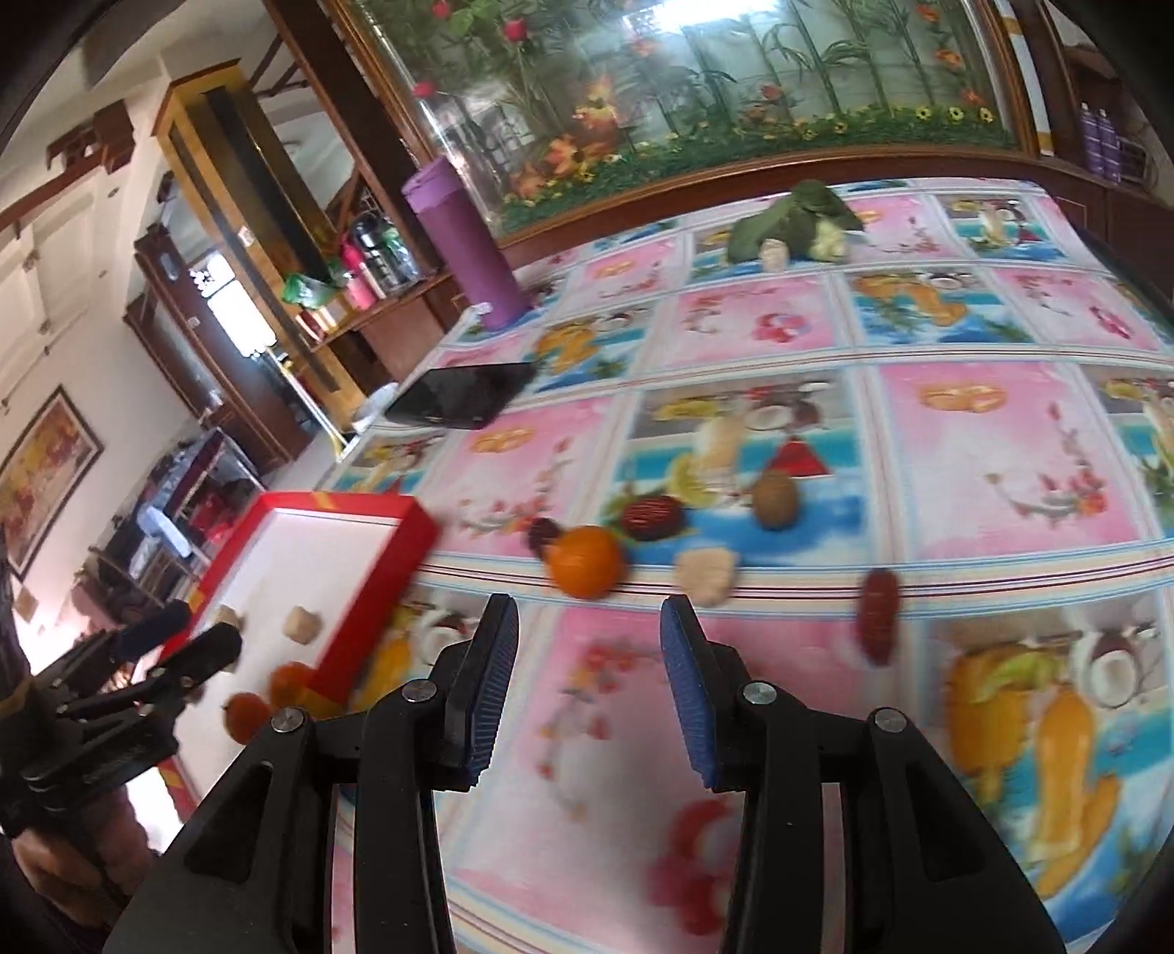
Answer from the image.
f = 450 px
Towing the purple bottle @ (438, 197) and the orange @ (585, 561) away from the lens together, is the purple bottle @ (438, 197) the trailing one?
no
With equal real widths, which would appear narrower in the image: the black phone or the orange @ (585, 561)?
the black phone
